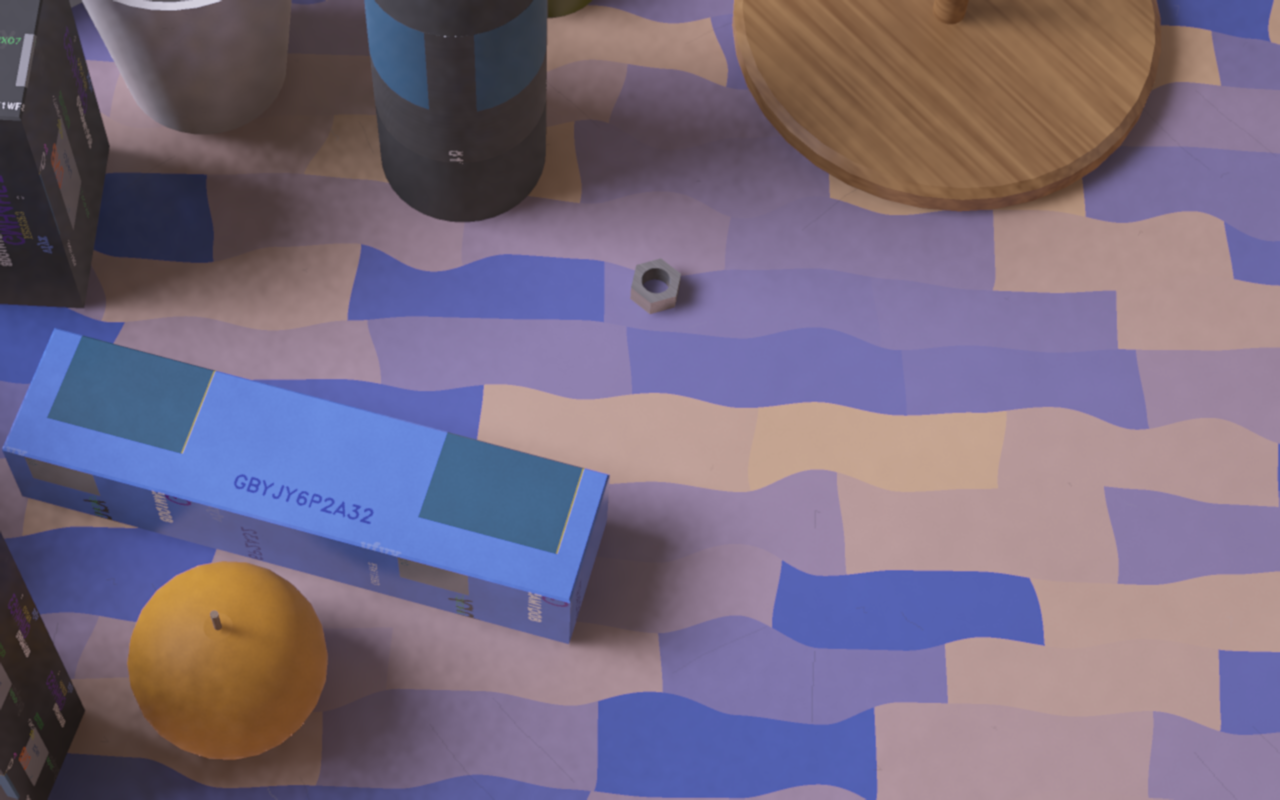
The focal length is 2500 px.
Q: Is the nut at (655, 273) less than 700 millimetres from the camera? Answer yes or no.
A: no
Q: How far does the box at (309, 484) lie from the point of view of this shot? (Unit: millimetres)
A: 804
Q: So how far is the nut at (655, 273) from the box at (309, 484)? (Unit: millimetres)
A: 154
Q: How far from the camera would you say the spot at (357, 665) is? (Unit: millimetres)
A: 817
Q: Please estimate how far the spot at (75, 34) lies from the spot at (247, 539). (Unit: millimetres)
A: 179
